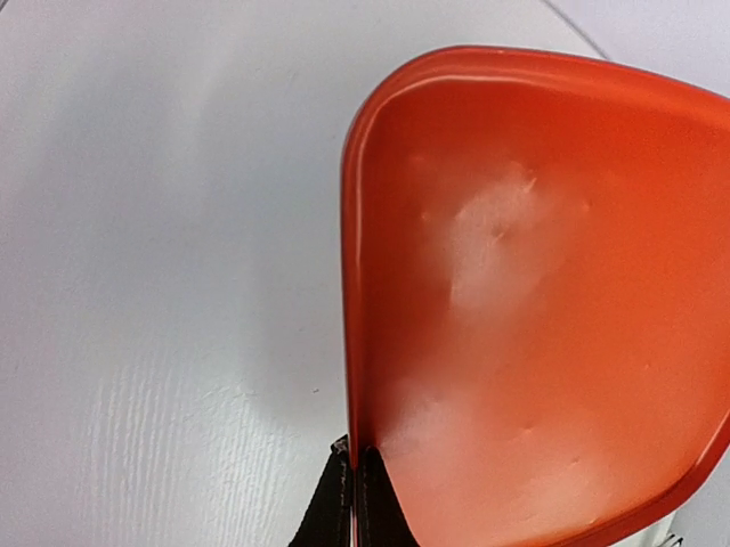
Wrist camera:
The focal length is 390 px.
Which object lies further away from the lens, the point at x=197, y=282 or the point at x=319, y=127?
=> point at x=319, y=127
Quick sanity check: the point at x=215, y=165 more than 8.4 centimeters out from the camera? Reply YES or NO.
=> YES
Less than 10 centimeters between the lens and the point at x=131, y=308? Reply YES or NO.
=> NO
